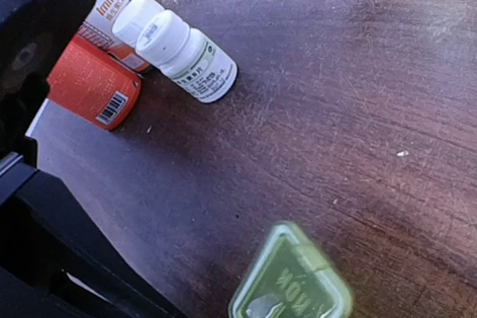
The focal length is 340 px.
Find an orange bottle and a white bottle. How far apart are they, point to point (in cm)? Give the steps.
Orange bottle: pixel (92, 86), depth ≈ 23.0 cm
White bottle: pixel (178, 49), depth ≈ 15.5 cm
Gap in the image plane ≈ 6.7 cm
Depth gap = 23.0 - 15.5 = 7.5 cm
Straight-line distance = sqrt(gap in the image plane^2 + depth gap^2) = sqrt(6.7^2 + 7.5^2) = 10.1 cm
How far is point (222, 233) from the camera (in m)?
0.144
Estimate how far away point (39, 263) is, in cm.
11.5
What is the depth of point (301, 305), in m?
0.073
